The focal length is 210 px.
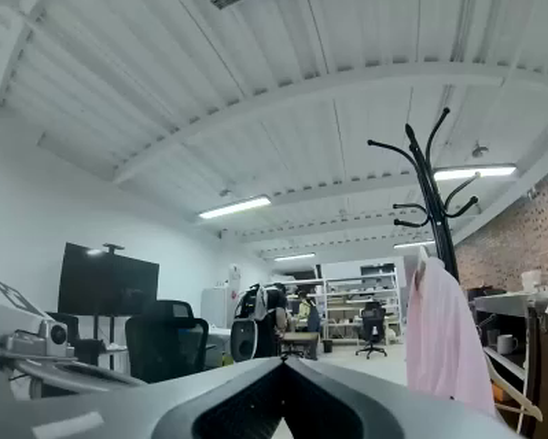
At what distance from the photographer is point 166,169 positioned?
9.085 feet

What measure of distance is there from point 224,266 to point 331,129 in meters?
3.49

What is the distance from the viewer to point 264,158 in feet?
8.78

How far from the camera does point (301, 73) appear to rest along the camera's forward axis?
165.1 centimetres

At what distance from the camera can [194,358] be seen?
107.3 cm

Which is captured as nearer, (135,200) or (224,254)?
(135,200)

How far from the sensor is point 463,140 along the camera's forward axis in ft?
6.58

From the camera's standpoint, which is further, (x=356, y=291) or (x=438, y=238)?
(x=356, y=291)

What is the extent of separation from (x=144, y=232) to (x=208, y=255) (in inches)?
58.88

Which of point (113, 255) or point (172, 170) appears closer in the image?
point (113, 255)

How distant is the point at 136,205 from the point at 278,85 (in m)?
2.59

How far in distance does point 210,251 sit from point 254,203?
2.06 metres

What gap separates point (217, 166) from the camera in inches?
109.97

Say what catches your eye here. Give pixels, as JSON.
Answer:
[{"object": "shirt", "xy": [442, 329]}]

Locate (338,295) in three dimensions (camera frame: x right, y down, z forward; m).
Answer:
(1.564, 1.807, 4.604)

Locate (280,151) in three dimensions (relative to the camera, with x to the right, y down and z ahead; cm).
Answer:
(7.9, -83.8, 256.3)

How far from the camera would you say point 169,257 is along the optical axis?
3.29 meters

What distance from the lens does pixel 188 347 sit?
1093 mm
